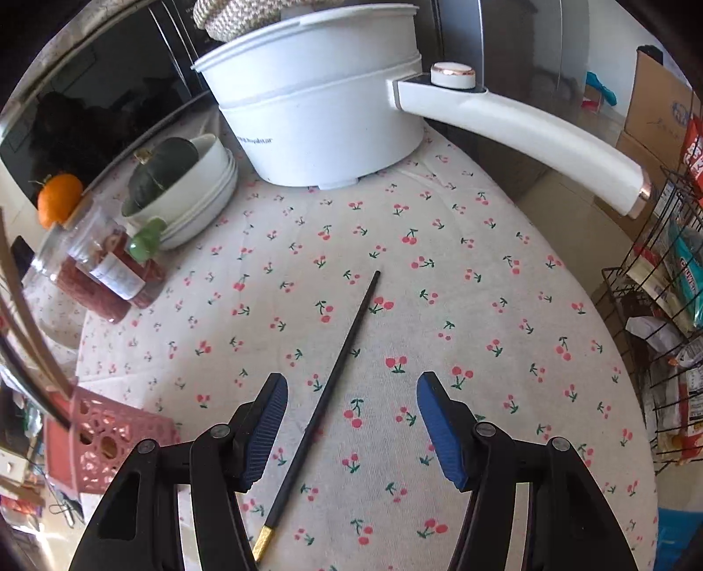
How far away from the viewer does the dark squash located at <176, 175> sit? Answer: Roughly 22 cm.
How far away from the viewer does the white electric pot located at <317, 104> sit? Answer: Roughly 17 cm.
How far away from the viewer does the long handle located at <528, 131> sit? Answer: Roughly 12 cm.
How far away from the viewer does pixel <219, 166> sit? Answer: Roughly 24 cm.
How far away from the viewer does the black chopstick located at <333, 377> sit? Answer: Roughly 17 cm.
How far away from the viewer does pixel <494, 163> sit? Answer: Roughly 39 cm.
